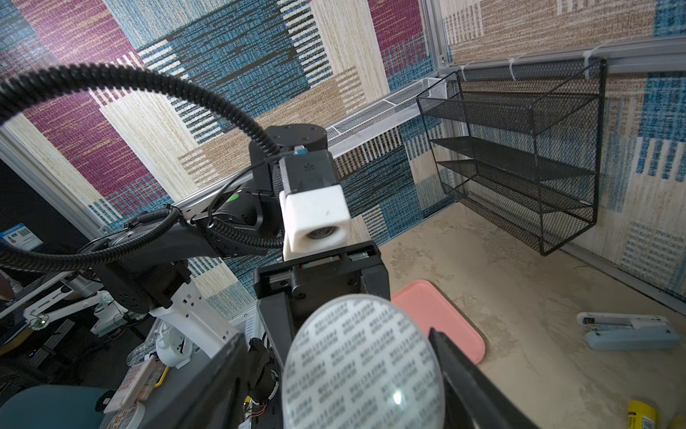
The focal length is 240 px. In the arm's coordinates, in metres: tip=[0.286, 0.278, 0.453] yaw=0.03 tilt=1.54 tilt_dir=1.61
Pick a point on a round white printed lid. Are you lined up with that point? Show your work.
Round white printed lid: pixel (360, 377)
Going straight down, the gripper lands at: (340, 349)
Error right in the image ~ 0.009 m
Error up in the image ~ -0.012 m
Image right, in the arm's axes = (cos(yaw), sin(yaw)) = (cos(0.03), sin(0.03)) = (1.000, 0.030)
Image up, in the arm's axes = (-sin(yaw), cos(yaw)) = (-0.030, 1.000)
Move = error right * image right + error up * image up = 0.009 * (1.000, 0.030) + (-0.012) * (-0.030, 1.000) = (0.009, -0.012) m
Goal = tip + move = (0.286, 0.278) + (0.009, -0.012) = (0.295, 0.266) m
Distance to move = sqrt(0.009**2 + (-0.012)**2) = 0.015 m
Lined up (within 0.02 m)? 0.015 < 0.02, so yes
